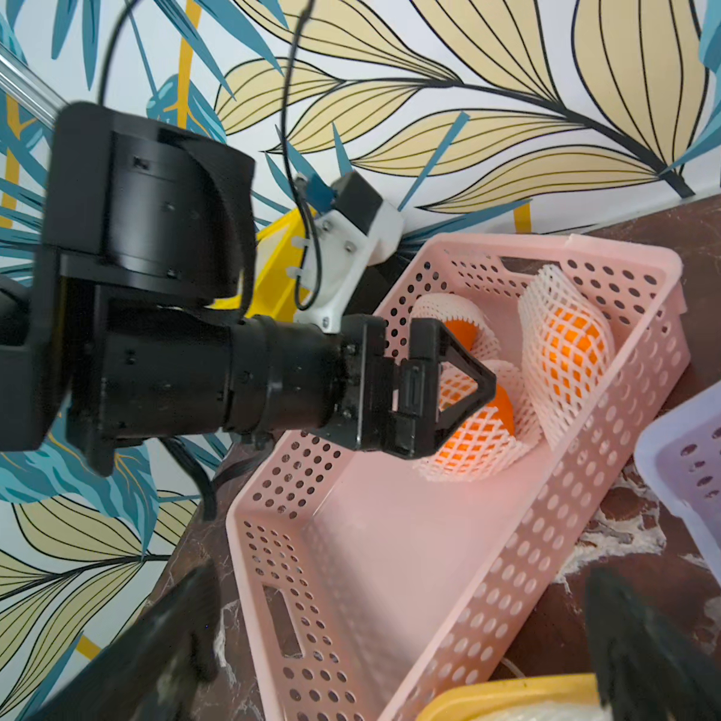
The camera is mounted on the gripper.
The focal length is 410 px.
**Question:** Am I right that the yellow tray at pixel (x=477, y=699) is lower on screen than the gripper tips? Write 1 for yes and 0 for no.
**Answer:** 1.

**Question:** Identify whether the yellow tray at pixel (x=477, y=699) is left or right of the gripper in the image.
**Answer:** The side of the gripper that the yellow tray at pixel (x=477, y=699) is on is the right.

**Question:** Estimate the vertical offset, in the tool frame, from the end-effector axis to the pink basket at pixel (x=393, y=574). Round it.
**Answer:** The TCP, moving up or down in gripper coordinates to center on the pink basket at pixel (x=393, y=574), needs to go 21 cm down.

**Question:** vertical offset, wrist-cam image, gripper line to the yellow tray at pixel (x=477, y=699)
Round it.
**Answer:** The vertical component of the yellow tray at pixel (x=477, y=699)'s offset from the gripper axis, in the wrist image, is 13 cm down.

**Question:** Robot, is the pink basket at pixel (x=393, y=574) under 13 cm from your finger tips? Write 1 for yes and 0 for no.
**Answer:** 0

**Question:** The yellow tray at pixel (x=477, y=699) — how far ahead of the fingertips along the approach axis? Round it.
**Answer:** Looking down the gripper's axis, the fingertips are behind the yellow tray at pixel (x=477, y=699) by 4 cm.

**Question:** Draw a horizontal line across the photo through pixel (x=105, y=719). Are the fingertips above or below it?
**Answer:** In the photo, the fingertips are above pixel (x=105, y=719).

